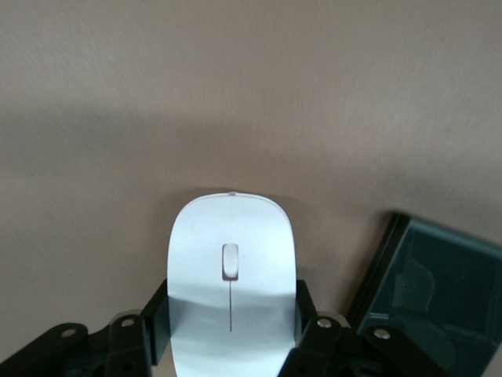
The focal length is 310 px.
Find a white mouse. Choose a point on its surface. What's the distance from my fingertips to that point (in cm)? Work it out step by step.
Where the fingertips would meet: at (234, 306), depth ≈ 16.4 cm
White mouse: at (232, 266), depth ≈ 12.9 cm
Forward = object depth - fingertip depth = 12.9 - 16.4 = -3.5 cm
Right of the fingertips ≈ 0.1 cm
Down from the fingertips ≈ -3.0 cm
Distance = √(forward² + right² + down²) = √((-3.5)² + 0.1² + (-3.0)²) = 4.6 cm
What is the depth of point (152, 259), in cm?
15.9
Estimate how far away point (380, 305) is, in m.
0.15
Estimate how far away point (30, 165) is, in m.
0.15
